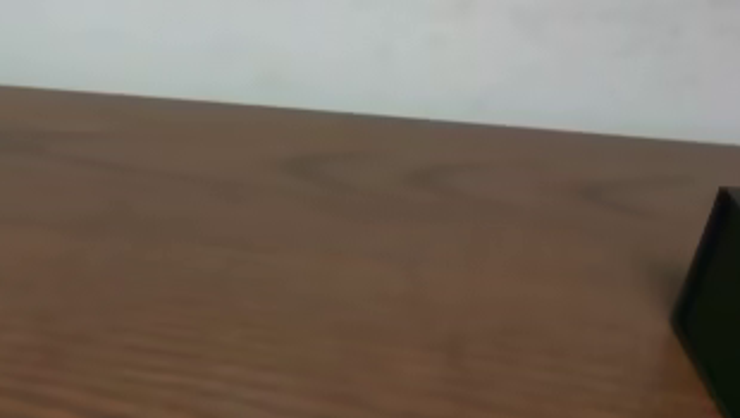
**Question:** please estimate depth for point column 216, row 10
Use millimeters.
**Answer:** 592

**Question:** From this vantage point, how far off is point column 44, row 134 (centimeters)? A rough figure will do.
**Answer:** 53

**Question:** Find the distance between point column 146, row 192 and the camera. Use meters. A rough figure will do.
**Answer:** 0.48

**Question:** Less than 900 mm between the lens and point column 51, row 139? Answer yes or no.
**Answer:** Yes.

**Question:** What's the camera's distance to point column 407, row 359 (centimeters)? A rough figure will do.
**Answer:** 37

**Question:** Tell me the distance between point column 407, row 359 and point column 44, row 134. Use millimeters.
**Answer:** 323

